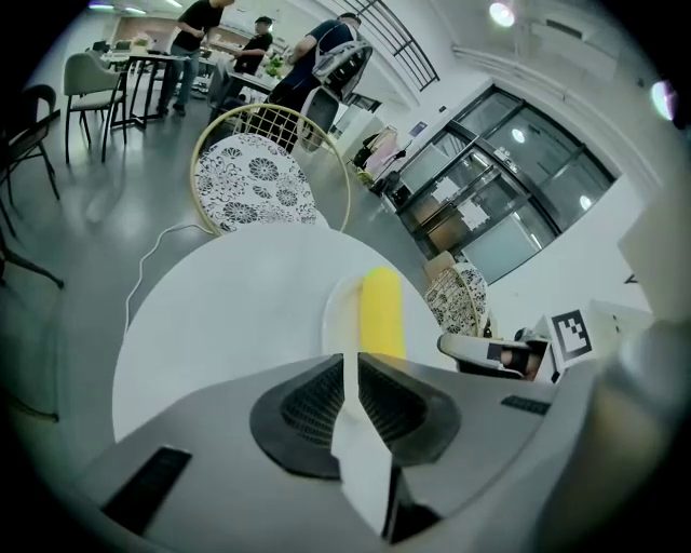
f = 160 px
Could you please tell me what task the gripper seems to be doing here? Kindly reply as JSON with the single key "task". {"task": "handling or reaching for an object on a round table"}
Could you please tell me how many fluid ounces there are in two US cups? There are 16 US fluid ounces in two US cups.
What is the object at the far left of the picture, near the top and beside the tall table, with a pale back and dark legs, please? It is a chair.
checking depth order, the point at [226, 285] or the point at [443, 194] nearer the camera? the point at [226, 285]
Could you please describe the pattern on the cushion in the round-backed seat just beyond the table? Black floral pattern on white
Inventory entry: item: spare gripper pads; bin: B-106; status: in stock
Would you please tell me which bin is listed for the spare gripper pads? The spare gripper pads are listed in bin B-106.
